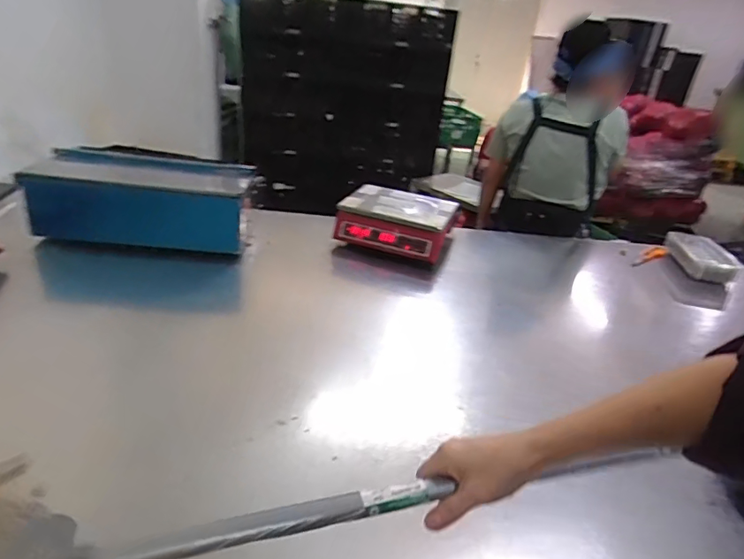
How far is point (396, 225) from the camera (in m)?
1.377
